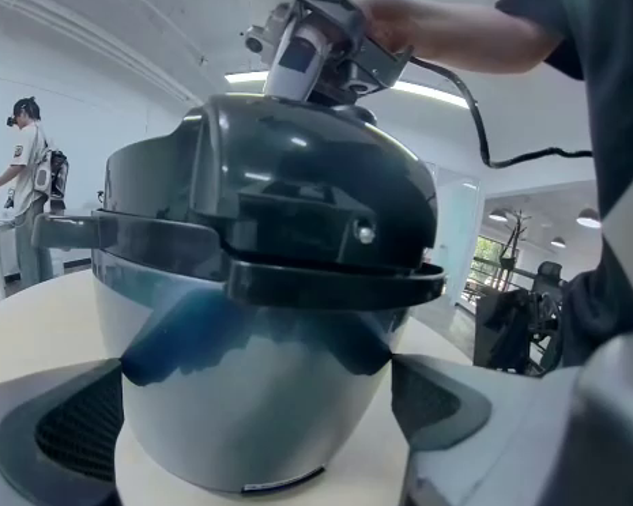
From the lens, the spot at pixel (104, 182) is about 6 ft away.
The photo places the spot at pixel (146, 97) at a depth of 7 ft.
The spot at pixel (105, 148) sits 6 ft from the camera.
